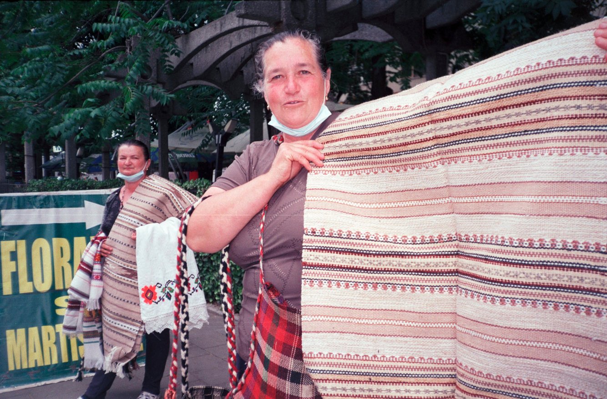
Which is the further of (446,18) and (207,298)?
(207,298)

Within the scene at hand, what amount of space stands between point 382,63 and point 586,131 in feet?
26.7

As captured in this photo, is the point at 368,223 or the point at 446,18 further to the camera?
the point at 446,18

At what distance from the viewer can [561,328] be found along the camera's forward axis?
1.09 metres

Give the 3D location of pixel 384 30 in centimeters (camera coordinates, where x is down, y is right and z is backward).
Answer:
(-203, 98, -577)

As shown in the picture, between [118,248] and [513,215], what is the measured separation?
3450mm

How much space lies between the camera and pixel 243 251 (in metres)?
1.59

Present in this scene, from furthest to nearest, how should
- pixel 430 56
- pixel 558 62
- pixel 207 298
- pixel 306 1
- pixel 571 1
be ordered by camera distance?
pixel 207 298, pixel 430 56, pixel 306 1, pixel 571 1, pixel 558 62

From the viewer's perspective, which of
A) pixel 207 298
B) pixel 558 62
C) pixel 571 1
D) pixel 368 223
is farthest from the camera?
pixel 207 298

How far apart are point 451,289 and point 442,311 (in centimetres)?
6

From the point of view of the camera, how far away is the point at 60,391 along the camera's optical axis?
171 inches

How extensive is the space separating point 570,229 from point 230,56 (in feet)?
24.3

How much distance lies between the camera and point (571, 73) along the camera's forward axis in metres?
1.06

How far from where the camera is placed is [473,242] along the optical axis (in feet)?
3.95

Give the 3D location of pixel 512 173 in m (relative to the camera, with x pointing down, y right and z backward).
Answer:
(-0.06, 0.50, -1.14)

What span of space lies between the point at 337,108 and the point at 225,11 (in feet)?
7.99

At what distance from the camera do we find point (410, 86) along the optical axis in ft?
34.4

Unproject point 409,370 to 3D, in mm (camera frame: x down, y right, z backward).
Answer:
(450, 279, -1263)

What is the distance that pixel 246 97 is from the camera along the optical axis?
29.3ft

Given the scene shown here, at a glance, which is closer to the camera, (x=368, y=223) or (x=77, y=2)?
(x=368, y=223)

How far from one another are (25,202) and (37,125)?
2.24 m

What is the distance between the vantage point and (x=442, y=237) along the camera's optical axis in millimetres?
1255

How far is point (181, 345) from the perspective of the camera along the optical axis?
63.1 inches
